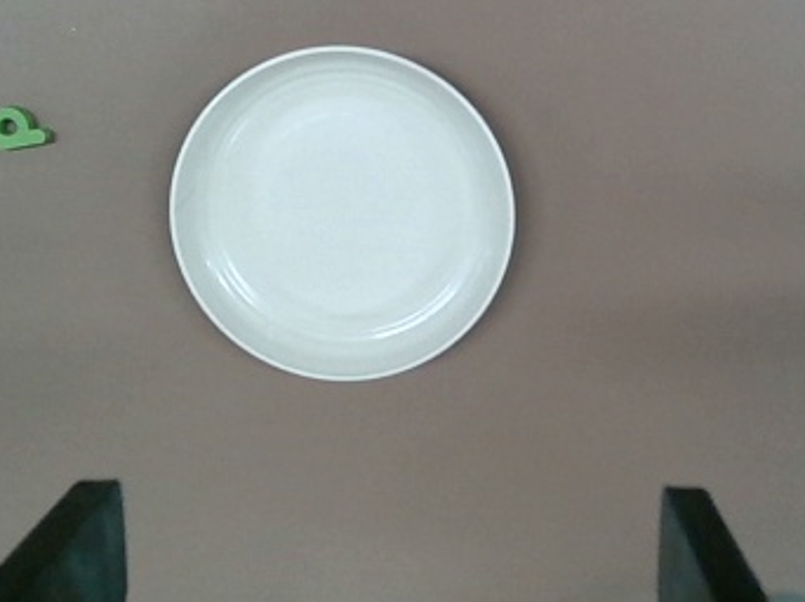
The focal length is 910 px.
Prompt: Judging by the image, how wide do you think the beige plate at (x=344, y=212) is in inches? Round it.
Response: About 8 inches.

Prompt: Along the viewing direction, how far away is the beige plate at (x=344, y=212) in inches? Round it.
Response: The camera is 21 inches from the beige plate at (x=344, y=212).

